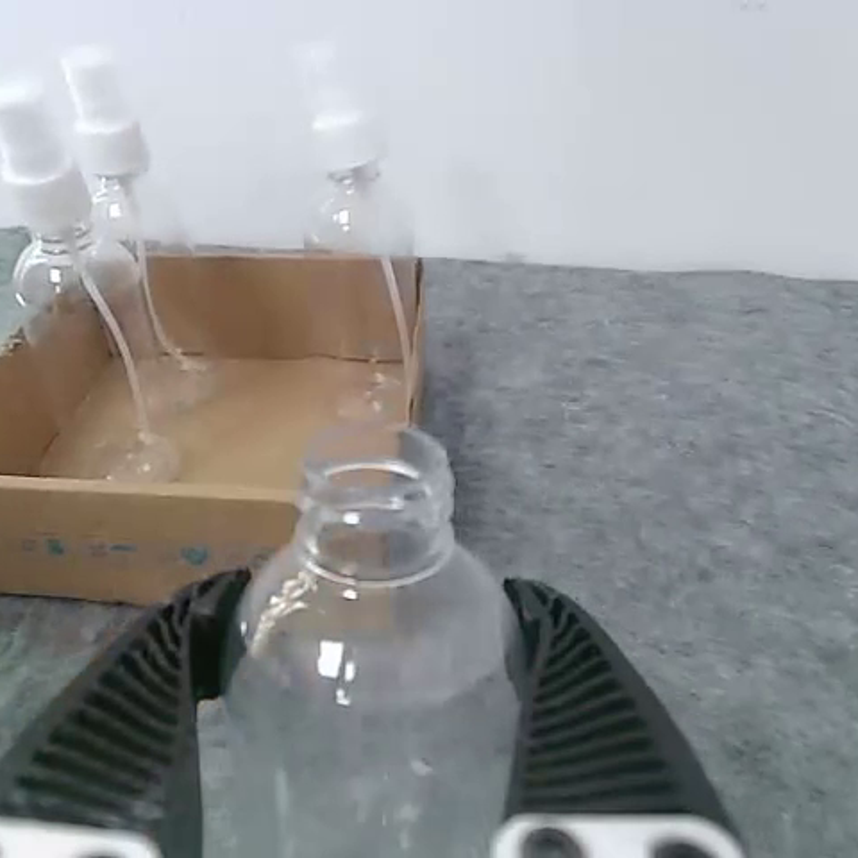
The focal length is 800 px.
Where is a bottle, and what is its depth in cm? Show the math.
Pixel: (370, 696)
Endpoints: (229, 640), (517, 640)
Apparent size = 517 - 229 = 288 px
Physical size ≈ 4.1 cm
Distance from the camera = focal length · physical size / apparent size = 800 · 4.1 / 288 = 11.4 cm
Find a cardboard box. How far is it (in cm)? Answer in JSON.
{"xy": [286, 322], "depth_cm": 37.2}
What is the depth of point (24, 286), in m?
0.266
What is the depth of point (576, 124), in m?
0.416
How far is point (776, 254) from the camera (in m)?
0.435
